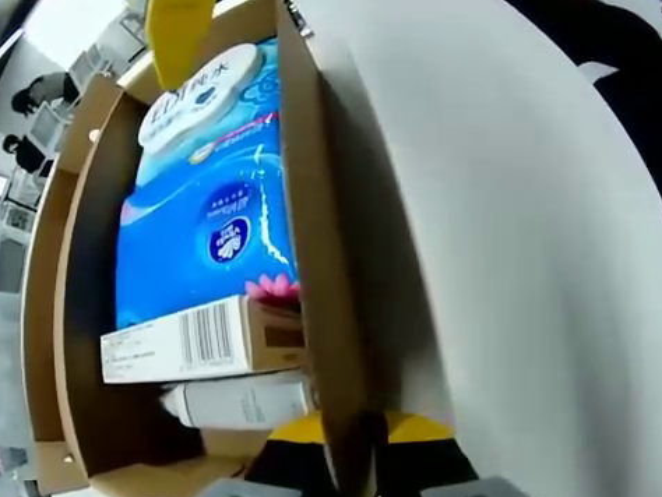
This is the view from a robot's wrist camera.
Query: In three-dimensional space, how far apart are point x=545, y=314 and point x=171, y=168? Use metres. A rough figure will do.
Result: approximately 0.23 metres
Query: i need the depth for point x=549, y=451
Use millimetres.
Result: approximately 93 millimetres
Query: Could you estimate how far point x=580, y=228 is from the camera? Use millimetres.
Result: approximately 123 millimetres
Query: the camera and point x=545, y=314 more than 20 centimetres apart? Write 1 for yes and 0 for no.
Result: 0
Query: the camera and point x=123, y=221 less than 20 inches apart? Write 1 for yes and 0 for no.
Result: 1
